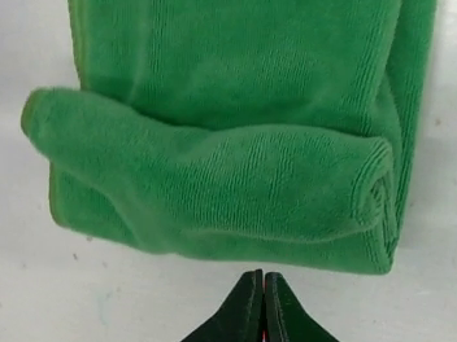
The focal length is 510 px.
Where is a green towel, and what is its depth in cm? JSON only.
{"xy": [252, 36], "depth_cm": 20.2}
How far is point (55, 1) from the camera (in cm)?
23.7
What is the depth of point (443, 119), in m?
0.210
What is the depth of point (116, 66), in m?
0.223
